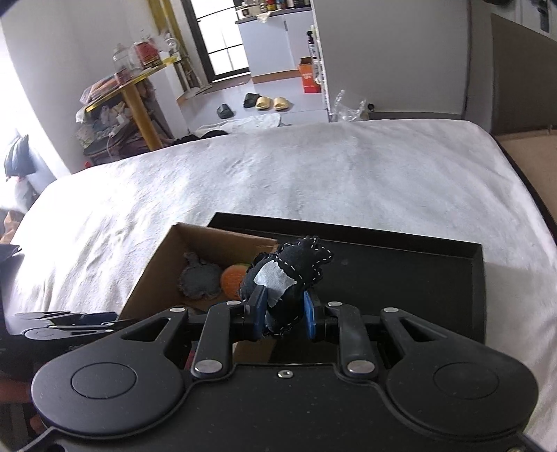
Distance (the spot at pixel (160, 42), the spot at pixel (407, 268)) (centimetres)	116.8
the spot at pixel (203, 51) distance from the spot at pixel (242, 253) (centimetres)	312.5
depth difference (the spot at pixel (394, 56) farther than the spot at pixel (160, 42)) (centimetres)	27.2
